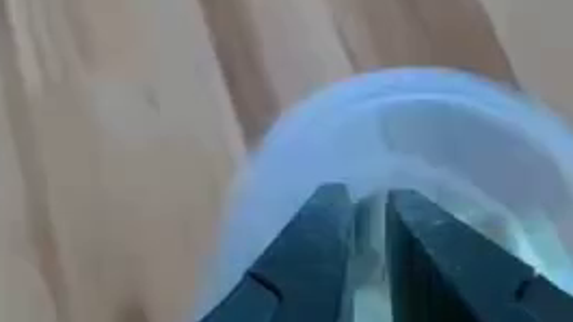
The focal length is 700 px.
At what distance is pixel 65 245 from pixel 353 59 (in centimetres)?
12.9

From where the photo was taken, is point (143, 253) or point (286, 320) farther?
point (143, 253)

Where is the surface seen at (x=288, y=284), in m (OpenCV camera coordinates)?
(0.000, 0.013, 0.075)

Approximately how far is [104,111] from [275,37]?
0.07m

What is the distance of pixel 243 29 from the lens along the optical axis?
0.24 metres

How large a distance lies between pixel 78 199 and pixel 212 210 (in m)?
0.06

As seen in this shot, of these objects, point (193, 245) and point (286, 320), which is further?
point (193, 245)

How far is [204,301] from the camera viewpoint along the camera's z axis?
23.4cm

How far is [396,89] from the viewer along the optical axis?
208mm

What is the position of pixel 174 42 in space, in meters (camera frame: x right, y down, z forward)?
(-0.040, -0.043, 0.249)

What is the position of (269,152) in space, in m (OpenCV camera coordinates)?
(-0.005, -0.003, 0.225)

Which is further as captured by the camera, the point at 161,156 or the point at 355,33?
the point at 161,156

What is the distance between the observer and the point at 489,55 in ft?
0.64

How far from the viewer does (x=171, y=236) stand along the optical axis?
0.24 metres

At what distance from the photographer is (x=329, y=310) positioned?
2.73 inches

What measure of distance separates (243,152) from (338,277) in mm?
158

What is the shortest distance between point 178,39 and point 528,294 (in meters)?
0.20

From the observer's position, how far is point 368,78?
21.3cm

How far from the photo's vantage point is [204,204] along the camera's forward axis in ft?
0.78

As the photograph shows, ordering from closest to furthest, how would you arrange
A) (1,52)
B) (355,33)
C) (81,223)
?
1. (355,33)
2. (81,223)
3. (1,52)

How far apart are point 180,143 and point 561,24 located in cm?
12.9

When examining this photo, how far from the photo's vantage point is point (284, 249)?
0.08 metres

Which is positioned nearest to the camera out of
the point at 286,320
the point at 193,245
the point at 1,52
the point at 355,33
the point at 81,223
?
the point at 286,320
